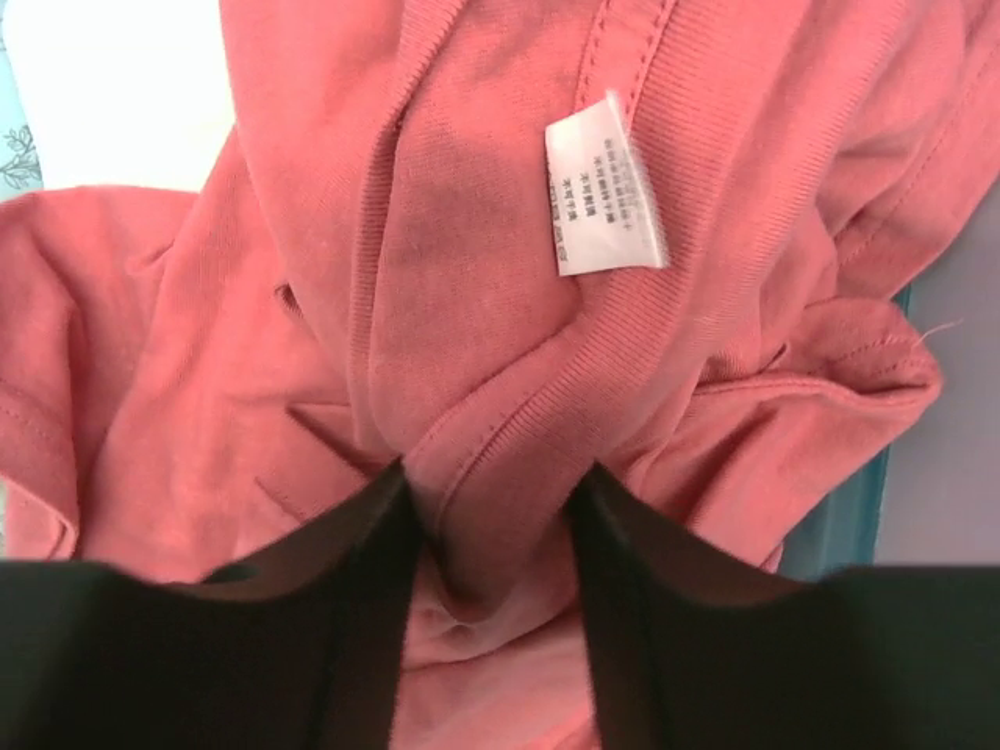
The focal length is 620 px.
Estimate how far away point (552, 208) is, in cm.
10.3
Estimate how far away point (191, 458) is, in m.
0.15
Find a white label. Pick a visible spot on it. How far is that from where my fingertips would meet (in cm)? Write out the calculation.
Where the fingertips would meet: at (494, 461), depth: about 14.9 cm
White label: at (605, 225), depth: about 9.7 cm
Forward = object depth - fingertip depth = 9.7 - 14.9 = -5.2 cm
Right of the fingertips: about 1.8 cm
Down from the fingertips: about -4.4 cm
Distance = sqrt(forward^2 + right^2 + down^2) = sqrt((-5.2)^2 + 1.8^2 + (-4.4)^2) = 7.0 cm
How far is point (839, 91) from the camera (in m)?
0.09
